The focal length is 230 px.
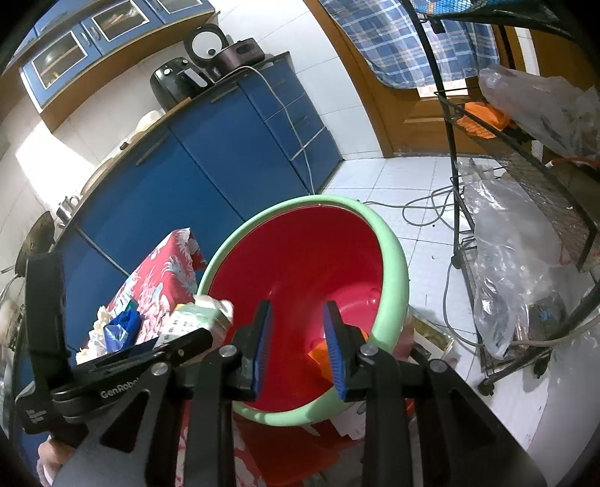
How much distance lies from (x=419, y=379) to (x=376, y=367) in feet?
0.059

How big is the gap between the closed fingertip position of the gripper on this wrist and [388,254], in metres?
0.076

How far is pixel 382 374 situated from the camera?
0.067m

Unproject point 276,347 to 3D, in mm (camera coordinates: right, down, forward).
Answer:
(-36, 167, 362)

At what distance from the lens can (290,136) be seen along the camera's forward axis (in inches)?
41.83

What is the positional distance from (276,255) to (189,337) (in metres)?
0.197

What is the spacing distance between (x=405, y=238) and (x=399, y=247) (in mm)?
741

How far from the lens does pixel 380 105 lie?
0.951 metres

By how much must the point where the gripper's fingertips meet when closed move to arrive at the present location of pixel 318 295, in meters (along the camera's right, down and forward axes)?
(0.037, 0.048, 0.285)

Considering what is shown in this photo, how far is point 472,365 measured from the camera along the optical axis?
426 mm

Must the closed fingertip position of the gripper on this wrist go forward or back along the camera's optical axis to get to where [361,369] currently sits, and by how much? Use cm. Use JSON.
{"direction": "back", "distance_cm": 5.5}

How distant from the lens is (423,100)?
0.801 metres

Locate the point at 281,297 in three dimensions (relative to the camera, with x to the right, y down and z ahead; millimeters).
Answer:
(-28, 80, 375)

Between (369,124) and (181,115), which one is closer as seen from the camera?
(181,115)

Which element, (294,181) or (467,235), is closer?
(467,235)

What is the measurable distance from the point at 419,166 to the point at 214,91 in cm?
103.8

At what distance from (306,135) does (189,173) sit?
68.5cm

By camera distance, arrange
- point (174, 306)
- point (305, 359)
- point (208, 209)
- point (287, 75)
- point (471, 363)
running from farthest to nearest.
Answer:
point (287, 75), point (208, 209), point (471, 363), point (305, 359), point (174, 306)

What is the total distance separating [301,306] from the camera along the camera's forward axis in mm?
406

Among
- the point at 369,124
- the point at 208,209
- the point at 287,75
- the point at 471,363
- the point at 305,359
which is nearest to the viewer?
the point at 305,359

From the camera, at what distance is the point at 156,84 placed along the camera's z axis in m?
0.733

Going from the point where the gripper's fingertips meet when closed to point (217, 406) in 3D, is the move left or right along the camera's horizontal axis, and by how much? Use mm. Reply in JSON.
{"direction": "left", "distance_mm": 24}

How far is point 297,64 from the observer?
95.7 cm

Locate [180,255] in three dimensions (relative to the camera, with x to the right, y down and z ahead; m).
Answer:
(-0.217, 0.012, 0.387)

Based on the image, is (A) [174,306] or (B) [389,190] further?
(B) [389,190]

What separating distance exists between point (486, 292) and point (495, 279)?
1.02 inches

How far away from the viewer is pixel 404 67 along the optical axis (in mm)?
694
